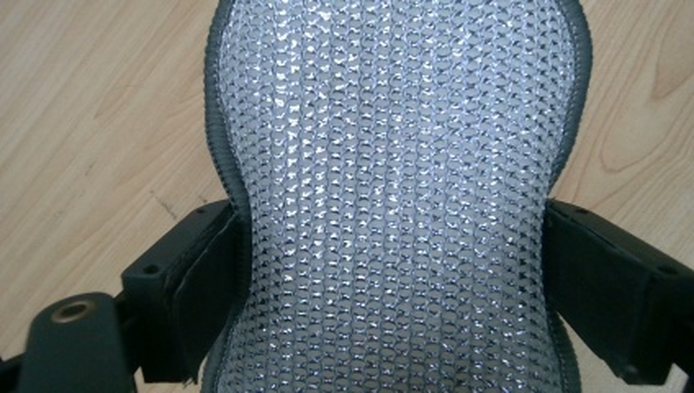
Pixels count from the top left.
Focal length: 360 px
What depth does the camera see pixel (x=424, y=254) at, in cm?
Roughly 8.0 cm from the viewpoint.
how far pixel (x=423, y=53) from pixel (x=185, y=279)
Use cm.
About 6.7 cm.
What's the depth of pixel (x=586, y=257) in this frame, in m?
0.072 m, roughly.
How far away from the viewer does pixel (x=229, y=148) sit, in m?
It's roughly 0.083 m from the lens.
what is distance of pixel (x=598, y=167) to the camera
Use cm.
I'd say 17.0 cm.
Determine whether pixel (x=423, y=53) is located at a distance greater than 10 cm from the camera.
no
